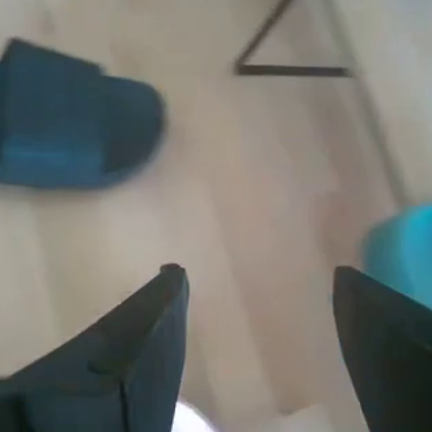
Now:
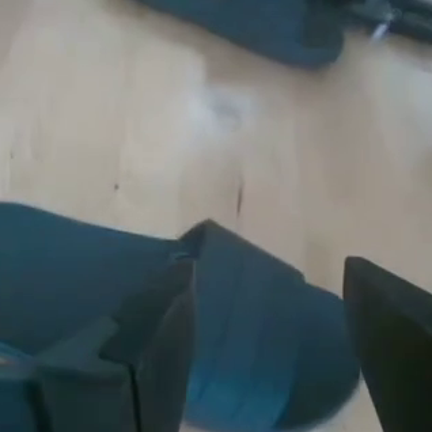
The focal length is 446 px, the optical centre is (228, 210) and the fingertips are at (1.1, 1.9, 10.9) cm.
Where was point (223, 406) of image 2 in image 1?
[57, 167]
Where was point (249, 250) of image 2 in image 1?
[52, 56]
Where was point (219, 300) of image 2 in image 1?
[35, 95]
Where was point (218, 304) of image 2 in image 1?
[34, 98]
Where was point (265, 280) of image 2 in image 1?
[70, 78]
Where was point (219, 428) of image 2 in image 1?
[59, 184]
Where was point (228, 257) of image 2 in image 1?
[34, 62]
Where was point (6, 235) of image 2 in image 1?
out of view
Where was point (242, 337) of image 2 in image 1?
[58, 118]
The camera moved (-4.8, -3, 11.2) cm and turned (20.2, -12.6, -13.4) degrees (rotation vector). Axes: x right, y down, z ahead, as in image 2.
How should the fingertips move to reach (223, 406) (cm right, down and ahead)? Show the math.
In image 1: (57, 167)
Lens distortion: small
Corrected for the turn = (57, 167) rotated by (-20.2, 12.6, 13.4) degrees = (156, 298)
Parallax in y = 298 − 406 = -108 px
Pixels from centre = 298 − 210 = 88 px
Depth = (focal length × move down − pixels from centre × move ahead) / parallax = (446 × (-3) − 88 × 11.2) / (-108) = (-1338 − 985.6) / (-108) = -2323.6 / (-108) = 21.5 cm
Right of the camera = (x − centre x) × depth / focal length = (223 − 228) × 21.5 / 446 = -0.2 cm
Down from the camera = (y − centre y) × depth / focal length = (406 − 210) × 21.5 / 446 = 9.4 cm
Offset = (right, down, depth) − fingertips = (-0.2, 9.4, 21.5) − (1.1, 1.9, 10.9) = (-1.3, 7.5, 10.6) cm
Between the fingers? no
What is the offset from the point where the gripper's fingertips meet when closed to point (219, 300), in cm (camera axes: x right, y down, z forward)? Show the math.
In image 1: (35, 95)
Lens distortion: small
Corrected for the turn = (35, 95) rotated by (-20.2, 12.6, 13.4) degrees = (159, 230)
Parallax in y = 230 − 300 = -70 px
Pixels from centre = 230 − 210 = 20 px
Depth = (focal length × move down − pixels from centre × move ahead) / parallax = (446 × (-3) − 20 × 11.2) / (-70) = (-1338 − 224) / (-70) = -1562 / (-70) = 22.3 cm
Right of the camera = (x − centre x) × depth / focal length = (219 − 228) × 22.3 / 446 = -0.5 cm
Down from the camera = (y − centre y) × depth / focal length = (300 − 210) × 22.3 / 446 = 4.5 cm
Offset = (right, down, depth) − fingertips = (-0.5, 4.5, 22.3) − (1.1, 1.9, 10.9) = (-1.6, 2.6, 11.4) cm
Between the fingers? no
